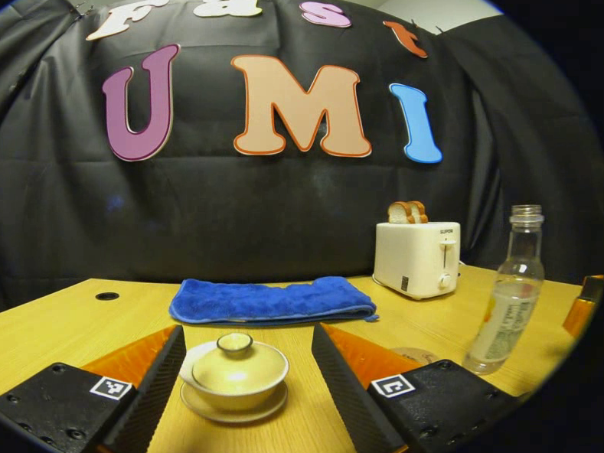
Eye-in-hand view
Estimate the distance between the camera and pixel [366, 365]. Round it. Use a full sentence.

Judging by eye, pixel [366, 365] is 10cm from the camera.

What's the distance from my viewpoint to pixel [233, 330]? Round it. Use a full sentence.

Pixel [233, 330] has a depth from the camera of 31cm.

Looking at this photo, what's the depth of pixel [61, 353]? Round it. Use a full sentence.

Pixel [61, 353] appears at a camera distance of 14cm.

